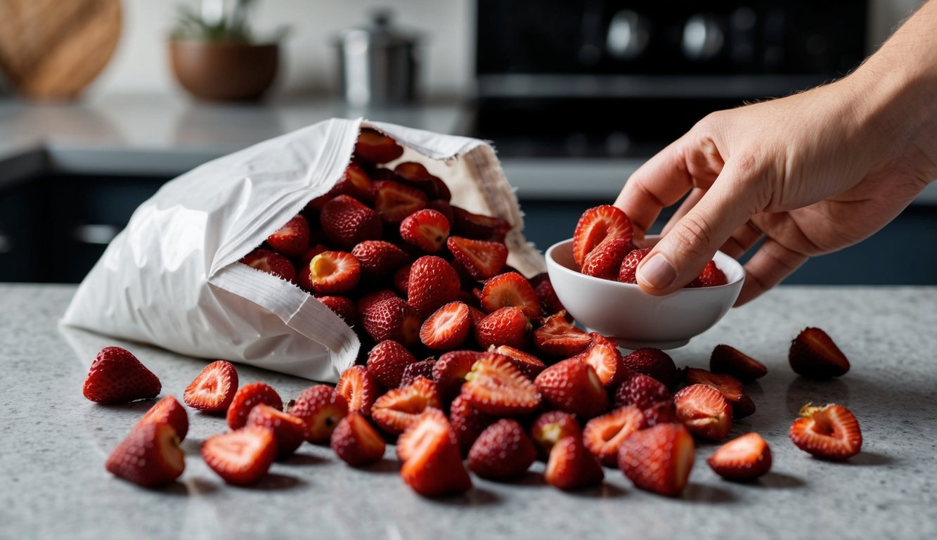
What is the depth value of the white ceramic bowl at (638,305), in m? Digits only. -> 0.83
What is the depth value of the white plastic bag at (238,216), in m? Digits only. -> 0.86
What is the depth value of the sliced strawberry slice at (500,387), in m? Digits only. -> 0.75
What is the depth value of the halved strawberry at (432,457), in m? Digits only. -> 0.70
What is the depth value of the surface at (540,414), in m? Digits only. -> 0.76
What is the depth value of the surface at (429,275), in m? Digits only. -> 0.84
